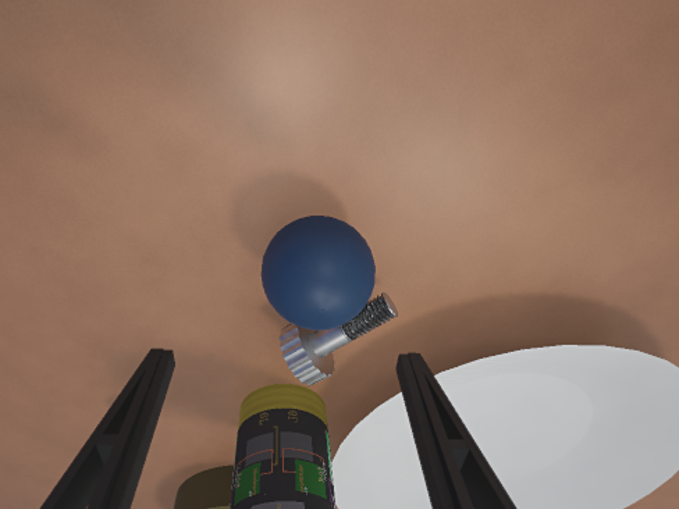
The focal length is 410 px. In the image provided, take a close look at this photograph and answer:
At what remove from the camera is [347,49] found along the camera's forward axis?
132 mm

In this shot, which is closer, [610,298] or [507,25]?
[507,25]

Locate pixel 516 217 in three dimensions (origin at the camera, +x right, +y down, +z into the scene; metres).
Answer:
(0.072, -0.016, 0.178)

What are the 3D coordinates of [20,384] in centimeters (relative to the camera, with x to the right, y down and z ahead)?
(-16.9, 6.9, 20.3)

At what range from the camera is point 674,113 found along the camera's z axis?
160 millimetres

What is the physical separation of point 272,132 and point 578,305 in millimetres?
168

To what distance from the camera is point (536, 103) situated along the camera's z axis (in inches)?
5.94

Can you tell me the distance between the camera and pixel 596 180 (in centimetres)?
17.2

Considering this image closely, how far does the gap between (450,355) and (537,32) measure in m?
0.151

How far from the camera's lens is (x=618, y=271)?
0.664 ft

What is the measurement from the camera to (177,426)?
0.236m

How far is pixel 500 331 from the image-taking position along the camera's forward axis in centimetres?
21.7

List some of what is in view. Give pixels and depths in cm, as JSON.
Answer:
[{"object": "bottle", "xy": [283, 486], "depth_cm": 18.0}, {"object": "plate", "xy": [536, 437], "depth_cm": 26.9}, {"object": "bolt", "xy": [316, 345], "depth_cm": 18.2}, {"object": "ball", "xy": [317, 273], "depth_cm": 13.4}]

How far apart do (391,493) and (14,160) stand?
11.03 inches

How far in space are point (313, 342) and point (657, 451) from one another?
220 mm

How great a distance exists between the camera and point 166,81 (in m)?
0.129

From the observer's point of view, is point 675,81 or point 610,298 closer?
point 675,81
